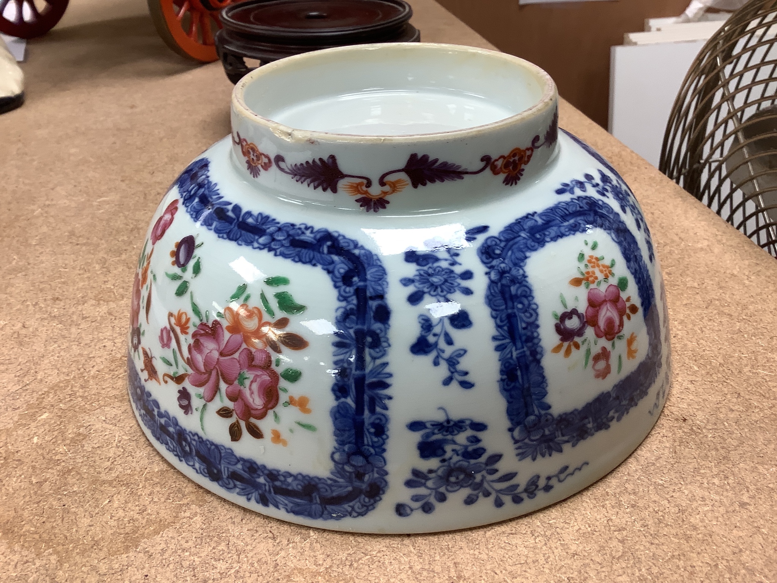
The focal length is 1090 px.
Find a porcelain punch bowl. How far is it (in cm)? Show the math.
Location: (396, 296)
Edges: (132, 308), (660, 288)
Size in pixels = √((660 − 132)² + (308 − 288)²) = 528 px
Actual size ≈ 25.0 cm
Distance = focal length × actual size / size in pixels = 1090 × 25.0 / 528 = 51.6 cm
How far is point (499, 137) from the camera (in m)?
0.506
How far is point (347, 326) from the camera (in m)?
0.491
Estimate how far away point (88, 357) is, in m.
0.689
